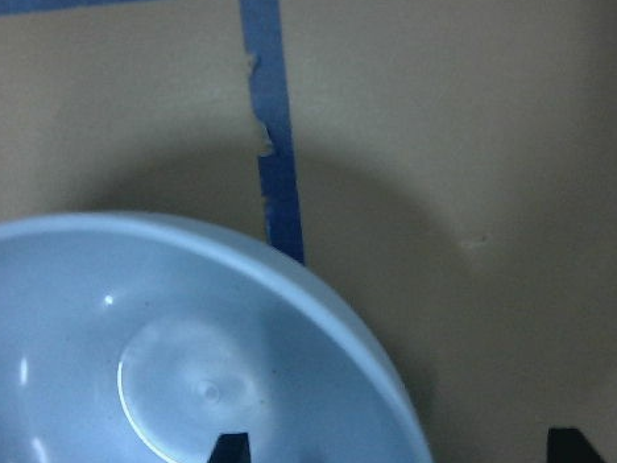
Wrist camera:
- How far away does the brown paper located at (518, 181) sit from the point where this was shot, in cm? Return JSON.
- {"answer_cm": 15.3}
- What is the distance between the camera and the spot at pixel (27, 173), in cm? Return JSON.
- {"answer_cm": 17.6}
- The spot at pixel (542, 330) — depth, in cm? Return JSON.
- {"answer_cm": 16.1}
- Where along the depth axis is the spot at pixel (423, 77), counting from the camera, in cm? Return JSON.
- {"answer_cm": 15.0}
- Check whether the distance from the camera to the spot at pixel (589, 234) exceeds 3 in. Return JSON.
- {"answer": true}
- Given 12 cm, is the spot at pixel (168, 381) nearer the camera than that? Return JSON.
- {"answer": false}
